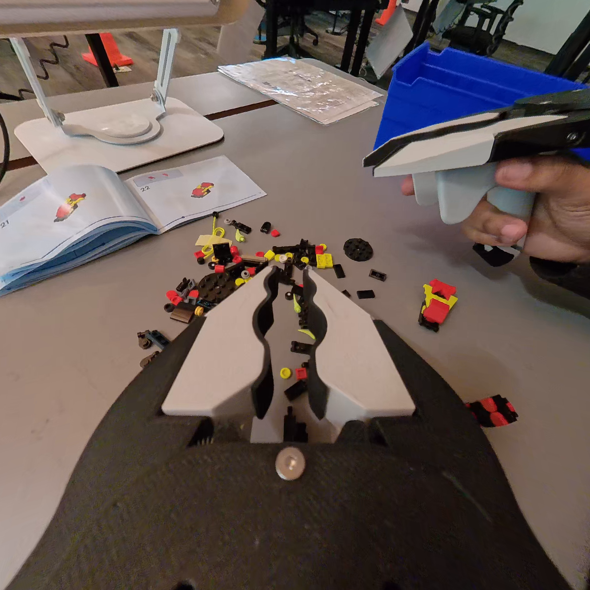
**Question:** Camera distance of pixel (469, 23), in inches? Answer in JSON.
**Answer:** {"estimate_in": 136.0}

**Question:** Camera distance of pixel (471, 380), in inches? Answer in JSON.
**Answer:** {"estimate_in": 8.0}

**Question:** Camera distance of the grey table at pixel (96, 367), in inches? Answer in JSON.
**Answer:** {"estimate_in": 7.0}

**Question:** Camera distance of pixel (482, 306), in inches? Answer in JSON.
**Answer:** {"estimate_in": 9.7}

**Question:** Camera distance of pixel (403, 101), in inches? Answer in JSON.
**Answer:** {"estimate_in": 12.8}

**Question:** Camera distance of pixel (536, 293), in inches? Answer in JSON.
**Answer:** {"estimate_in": 10.4}

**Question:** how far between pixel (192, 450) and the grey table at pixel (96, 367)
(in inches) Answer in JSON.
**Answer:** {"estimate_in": 6.9}

